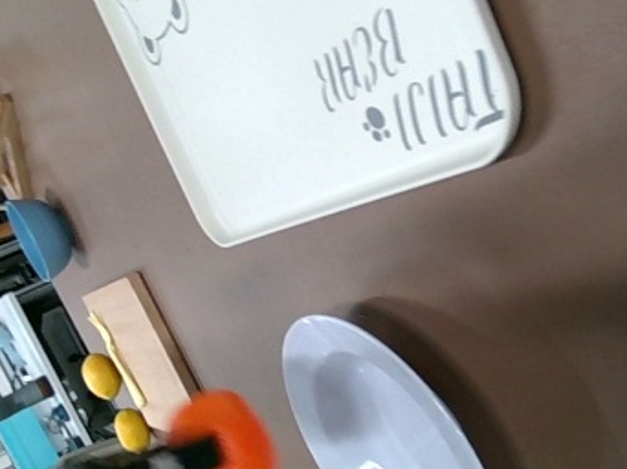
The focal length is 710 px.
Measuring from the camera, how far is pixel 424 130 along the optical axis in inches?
13.74

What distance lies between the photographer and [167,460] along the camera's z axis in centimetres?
44.9

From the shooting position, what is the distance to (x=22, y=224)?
1.075m

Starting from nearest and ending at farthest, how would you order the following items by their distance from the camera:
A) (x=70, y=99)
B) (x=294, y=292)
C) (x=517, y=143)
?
1. (x=517, y=143)
2. (x=294, y=292)
3. (x=70, y=99)

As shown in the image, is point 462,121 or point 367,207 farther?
point 367,207

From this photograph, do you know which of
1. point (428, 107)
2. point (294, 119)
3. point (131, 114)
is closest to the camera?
point (428, 107)

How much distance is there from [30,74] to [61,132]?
8.2 cm

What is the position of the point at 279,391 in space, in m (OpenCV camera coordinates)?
(-0.031, 0.148, 0.669)

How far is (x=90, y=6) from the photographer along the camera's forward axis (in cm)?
65.6

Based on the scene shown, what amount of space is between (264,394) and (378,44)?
44.4cm

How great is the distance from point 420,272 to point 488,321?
52mm

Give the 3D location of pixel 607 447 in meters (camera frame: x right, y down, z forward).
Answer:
(0.145, 0.105, 0.334)

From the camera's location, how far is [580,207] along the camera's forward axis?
0.292m

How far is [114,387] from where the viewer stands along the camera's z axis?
124.0 centimetres

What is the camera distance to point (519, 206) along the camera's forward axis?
0.321 m

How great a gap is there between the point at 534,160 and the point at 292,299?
0.295 meters

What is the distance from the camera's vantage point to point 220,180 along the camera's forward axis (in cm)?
56.7

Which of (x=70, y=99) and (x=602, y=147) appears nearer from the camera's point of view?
(x=602, y=147)

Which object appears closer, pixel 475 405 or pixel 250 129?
pixel 475 405

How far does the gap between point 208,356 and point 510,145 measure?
1.861ft

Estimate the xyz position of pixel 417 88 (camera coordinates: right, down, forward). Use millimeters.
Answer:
(50, -70, 342)

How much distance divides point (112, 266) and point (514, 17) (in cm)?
80.1

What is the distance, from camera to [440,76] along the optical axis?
0.324 metres
